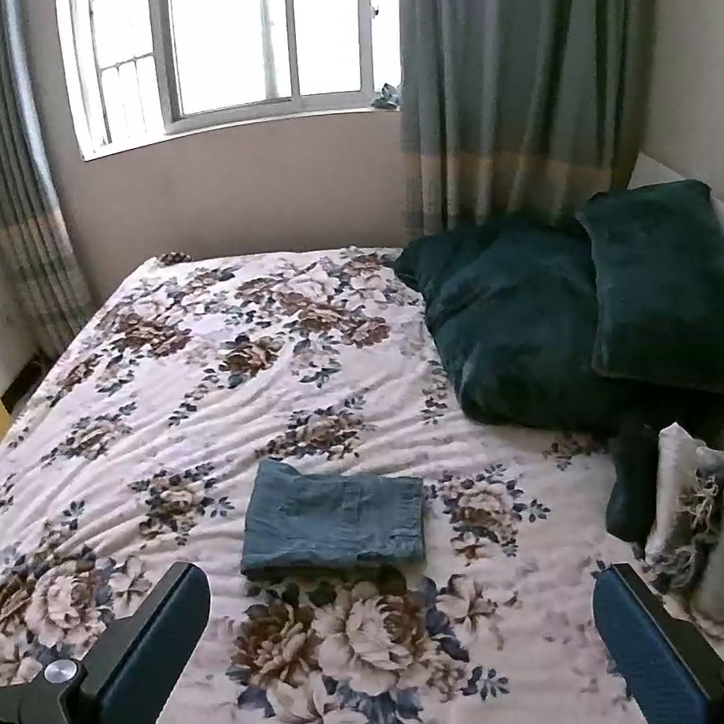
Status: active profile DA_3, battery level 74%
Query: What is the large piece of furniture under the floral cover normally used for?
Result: sleeping
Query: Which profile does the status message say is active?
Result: DA_3
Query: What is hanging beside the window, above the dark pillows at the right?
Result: a curtain
Query: I'm curious how long the blue denim pants at (x=336, y=519) is.
Result: 33.3 centimetres
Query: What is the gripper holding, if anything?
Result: nothing
